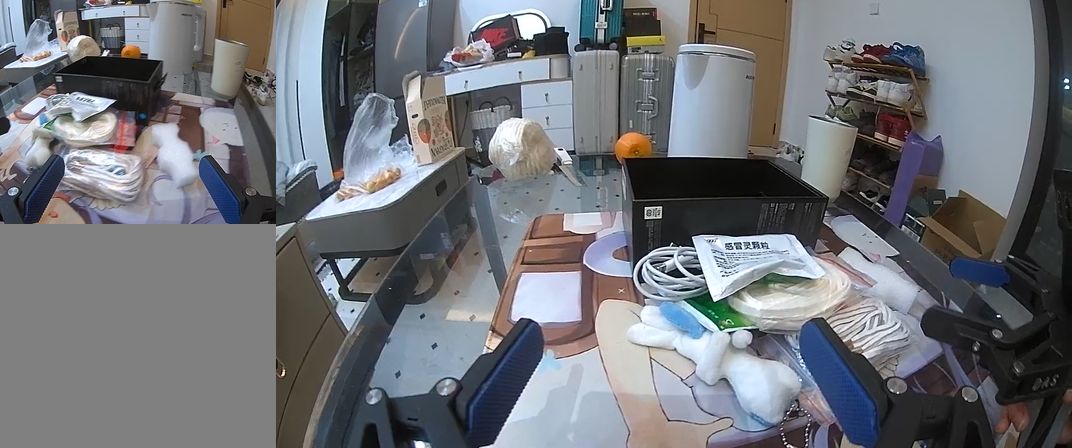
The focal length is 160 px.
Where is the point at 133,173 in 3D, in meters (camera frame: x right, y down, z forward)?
(-0.004, 0.063, 0.159)

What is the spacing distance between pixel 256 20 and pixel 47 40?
8.655 ft

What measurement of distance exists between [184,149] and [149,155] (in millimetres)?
47

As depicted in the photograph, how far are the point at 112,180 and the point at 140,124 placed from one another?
0.408ft

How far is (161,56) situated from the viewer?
1.459ft

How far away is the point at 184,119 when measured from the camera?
271 mm

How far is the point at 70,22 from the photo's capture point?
1.105 metres

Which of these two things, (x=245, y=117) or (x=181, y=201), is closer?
(x=181, y=201)

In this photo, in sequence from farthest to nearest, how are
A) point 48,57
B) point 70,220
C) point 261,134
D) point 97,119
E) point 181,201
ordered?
1. point 48,57
2. point 261,134
3. point 97,119
4. point 181,201
5. point 70,220

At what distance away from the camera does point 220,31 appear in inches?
76.04

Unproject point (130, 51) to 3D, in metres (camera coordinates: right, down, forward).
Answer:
(-0.024, -0.198, 0.509)

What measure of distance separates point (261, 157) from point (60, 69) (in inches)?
14.82

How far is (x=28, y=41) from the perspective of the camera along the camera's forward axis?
97.5cm

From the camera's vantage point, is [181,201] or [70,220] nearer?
[70,220]

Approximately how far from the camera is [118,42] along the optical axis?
2072mm

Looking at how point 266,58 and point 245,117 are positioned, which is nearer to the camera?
point 245,117

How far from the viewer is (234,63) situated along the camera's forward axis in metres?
0.288

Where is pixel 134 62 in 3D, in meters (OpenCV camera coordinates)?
(-0.008, -0.102, 0.327)

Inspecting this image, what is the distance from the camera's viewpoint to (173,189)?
0.535 ft

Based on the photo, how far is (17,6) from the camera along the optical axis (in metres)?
1.977

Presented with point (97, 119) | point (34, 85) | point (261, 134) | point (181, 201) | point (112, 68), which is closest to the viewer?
point (181, 201)

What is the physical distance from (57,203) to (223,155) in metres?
0.216

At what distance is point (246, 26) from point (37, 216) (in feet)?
8.822
